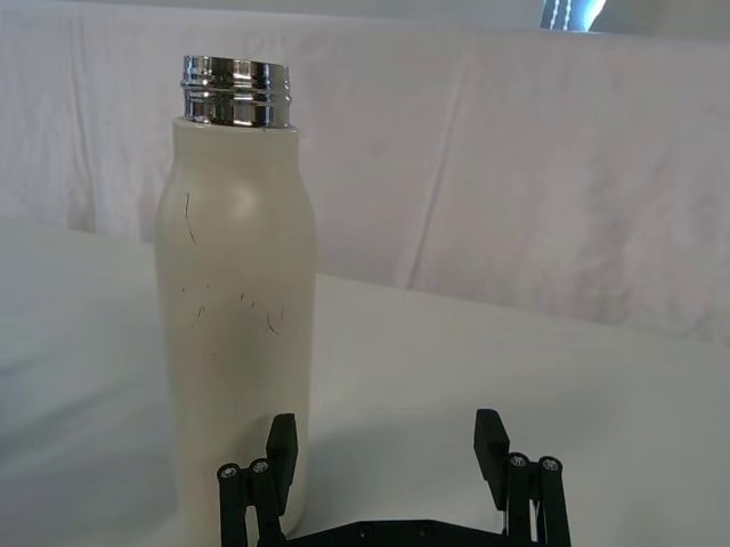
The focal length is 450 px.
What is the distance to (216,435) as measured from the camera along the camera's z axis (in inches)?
6.99

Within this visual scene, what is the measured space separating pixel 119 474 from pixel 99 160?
574 mm

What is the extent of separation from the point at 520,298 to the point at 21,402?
518 millimetres

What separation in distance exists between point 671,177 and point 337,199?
39.1cm

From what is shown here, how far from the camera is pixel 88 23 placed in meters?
0.611

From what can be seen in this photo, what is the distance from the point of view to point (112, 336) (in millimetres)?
401

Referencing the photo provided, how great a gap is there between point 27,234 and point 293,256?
66.3 cm

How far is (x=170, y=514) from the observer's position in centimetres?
24.0

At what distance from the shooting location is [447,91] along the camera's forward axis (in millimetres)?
520

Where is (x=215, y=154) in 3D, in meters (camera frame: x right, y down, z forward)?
(-0.052, -0.043, 0.152)

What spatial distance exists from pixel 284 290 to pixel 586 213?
18.40 inches

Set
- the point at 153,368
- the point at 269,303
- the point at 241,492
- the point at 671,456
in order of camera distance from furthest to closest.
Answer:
the point at 153,368 → the point at 671,456 → the point at 269,303 → the point at 241,492

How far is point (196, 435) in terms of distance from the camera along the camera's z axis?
0.587 feet

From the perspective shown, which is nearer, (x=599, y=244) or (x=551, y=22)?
(x=599, y=244)

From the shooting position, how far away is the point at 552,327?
0.499 m

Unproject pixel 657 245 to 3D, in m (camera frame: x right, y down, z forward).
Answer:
(0.339, -0.041, 0.523)

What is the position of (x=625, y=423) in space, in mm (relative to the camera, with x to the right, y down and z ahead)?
(201, 112, 348)

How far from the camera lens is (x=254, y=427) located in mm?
179

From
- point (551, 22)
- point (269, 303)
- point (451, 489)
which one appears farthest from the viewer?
point (551, 22)

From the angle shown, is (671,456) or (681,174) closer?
(671,456)

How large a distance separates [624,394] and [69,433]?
427 mm

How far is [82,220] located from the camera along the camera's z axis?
28.46 inches

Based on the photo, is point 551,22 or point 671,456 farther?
point 551,22
